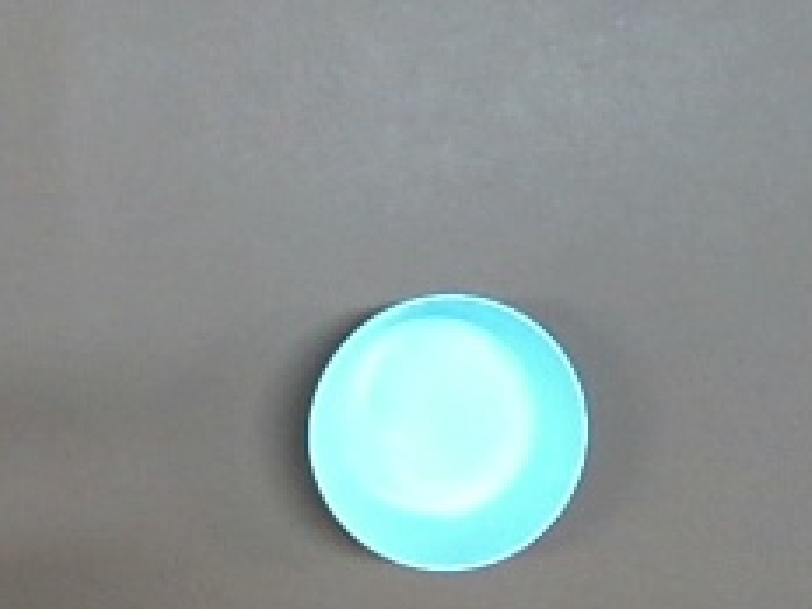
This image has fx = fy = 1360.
* **width (the blue bowl):** 0.123 m
* **depth at the blue bowl:** 0.613 m
